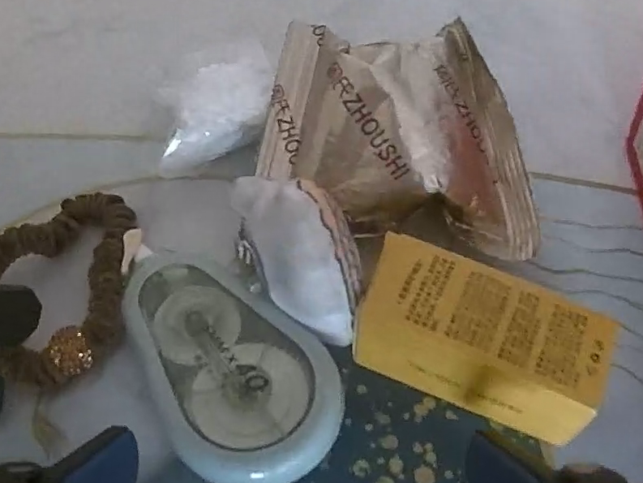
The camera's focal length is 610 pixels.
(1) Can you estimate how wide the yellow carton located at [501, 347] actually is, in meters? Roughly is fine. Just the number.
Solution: 0.04
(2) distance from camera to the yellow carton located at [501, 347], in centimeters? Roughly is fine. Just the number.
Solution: 15
